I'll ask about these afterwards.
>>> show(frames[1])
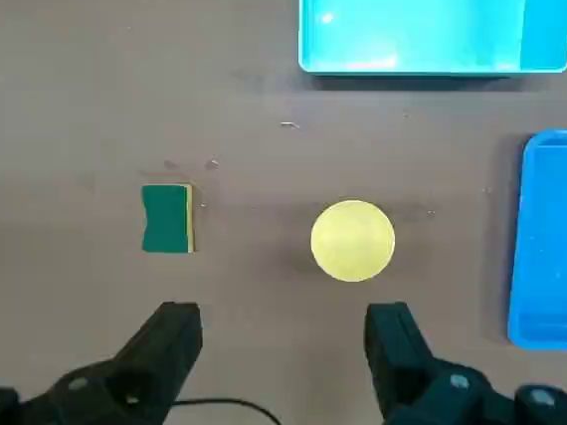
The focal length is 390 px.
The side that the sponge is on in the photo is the left.
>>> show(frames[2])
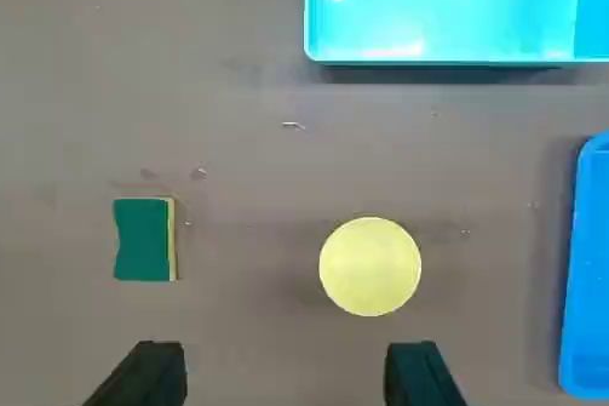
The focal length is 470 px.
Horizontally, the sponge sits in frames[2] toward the left.
